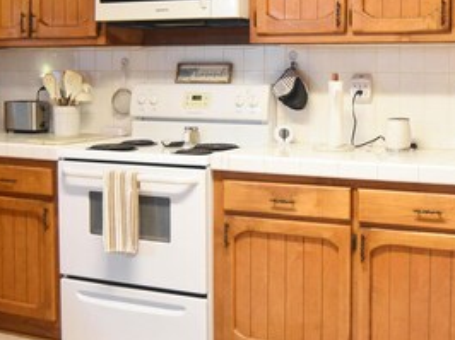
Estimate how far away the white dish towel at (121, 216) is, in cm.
338.5
